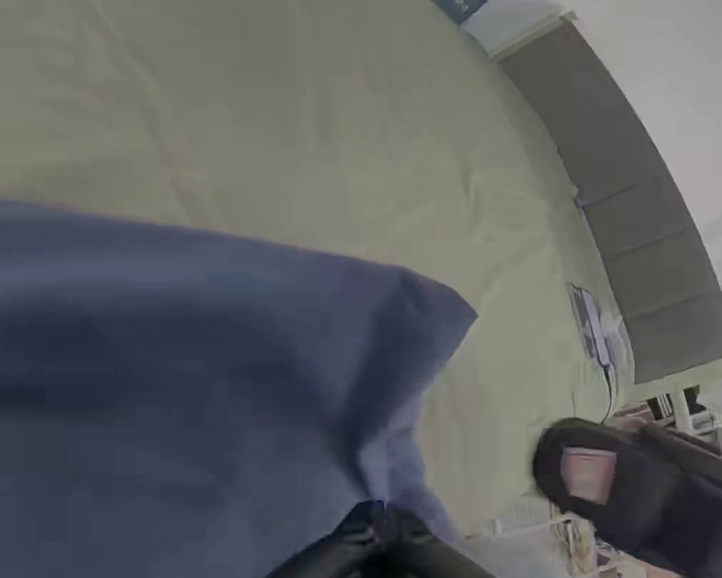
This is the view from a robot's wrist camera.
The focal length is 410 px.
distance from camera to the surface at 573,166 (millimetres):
989
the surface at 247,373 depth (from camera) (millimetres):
168
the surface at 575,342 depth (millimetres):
589
